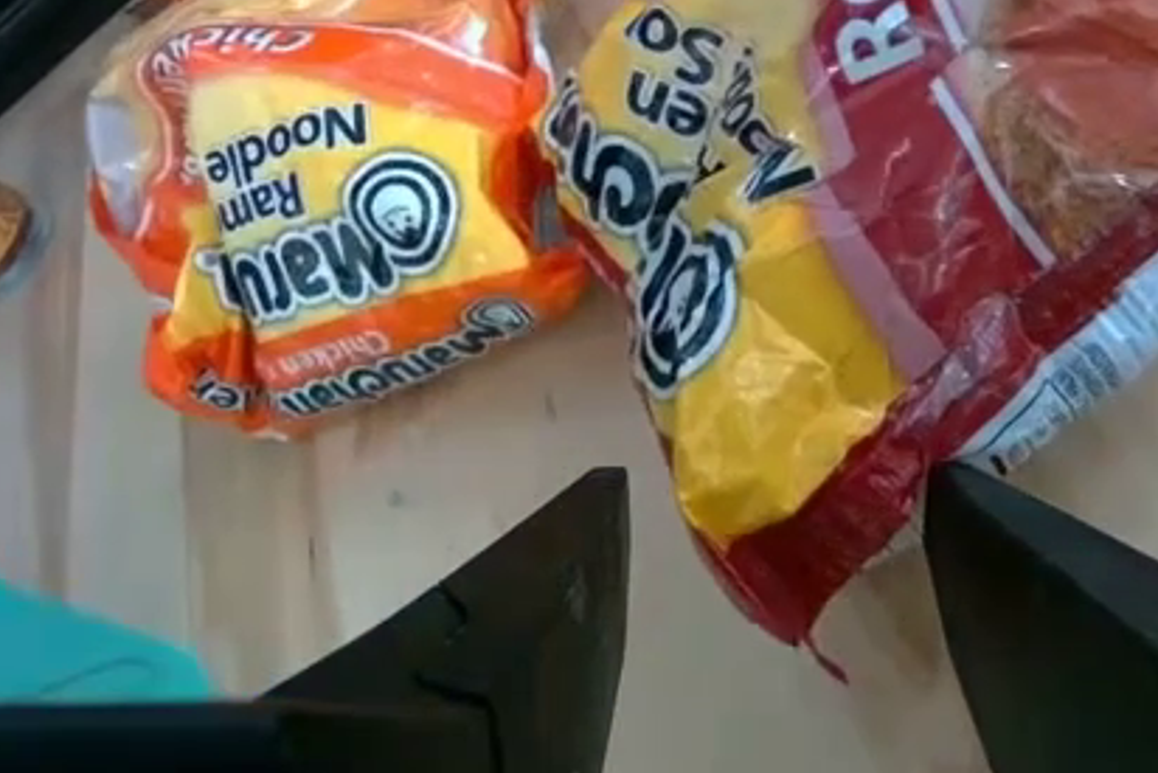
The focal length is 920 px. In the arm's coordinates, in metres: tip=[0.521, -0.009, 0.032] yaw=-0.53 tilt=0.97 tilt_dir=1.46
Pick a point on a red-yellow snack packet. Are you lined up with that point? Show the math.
Red-yellow snack packet: at (942, 170)
Going straight down, the gripper lands at: (794, 523)
Offset right in the picture ≈ 0.027 m
Offset up in the picture ≈ 0.030 m
Picture right, in the arm's axes = (cos(yaw), sin(yaw)) = (cos(-0.53), sin(-0.53)) = (0.863, -0.506)
Picture up, in the arm's axes = (-sin(yaw), cos(yaw)) = (0.506, 0.863)
Move = offset right · picture right + offset up · picture up = 0.027 · (0.863, -0.506) + 0.030 · (0.506, 0.863) = (0.038, 0.012) m
Target = tip + move = (0.521, -0.009) + (0.038, 0.012) = (0.559, 0.003) m
Distance to move = √(0.038² + 0.012²) = 0.040 m
Lined up (within 0.02 m)? 0.040 ≥ 0.02, so no
